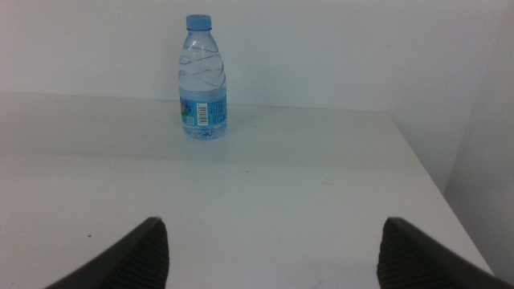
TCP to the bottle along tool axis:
0.383 m
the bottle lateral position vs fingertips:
0.080 m left
